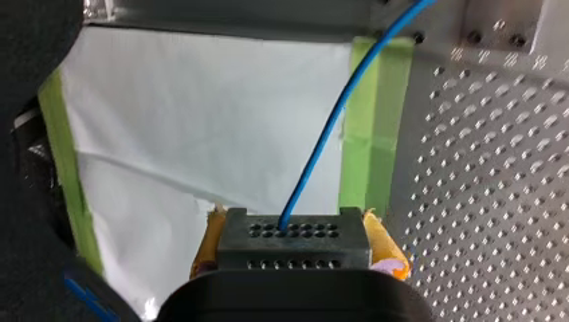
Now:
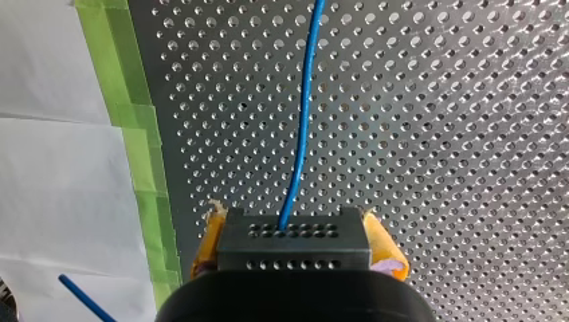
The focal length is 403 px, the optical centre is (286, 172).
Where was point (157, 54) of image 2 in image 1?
[408, 193]
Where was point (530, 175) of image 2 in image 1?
out of view
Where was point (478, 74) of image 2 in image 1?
out of view
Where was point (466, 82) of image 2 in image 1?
out of view
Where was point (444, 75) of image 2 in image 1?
out of view
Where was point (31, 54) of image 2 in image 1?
[282, 166]
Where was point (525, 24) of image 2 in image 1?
out of view
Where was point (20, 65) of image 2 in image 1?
[268, 172]
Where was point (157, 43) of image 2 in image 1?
[412, 185]
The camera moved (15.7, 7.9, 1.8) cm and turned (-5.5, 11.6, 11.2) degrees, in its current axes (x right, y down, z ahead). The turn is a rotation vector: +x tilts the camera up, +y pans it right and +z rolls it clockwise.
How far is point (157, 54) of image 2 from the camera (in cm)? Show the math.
Match in image 1: (408, 193)
Lens distortion: small
Corrected for the turn = (408, 193) rotated by (5.5, -11.6, -11.2) degrees = (322, 139)
Parallax in x = 322 - 157 = 165 px
Pixels from centre = 322 - 286 = 36 px
Depth = (focal length * move right - pixels from centre * move ahead) / parallax = (403 * 15.7 - 36 * 1.8) / 165 = (6327.1 - 64.8) / 165 = 6262.3 / 165 = 38.0 cm
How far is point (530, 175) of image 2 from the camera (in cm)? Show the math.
Match in image 1: out of view, so can't triangulate
Depth by eye ~ 40.7 cm
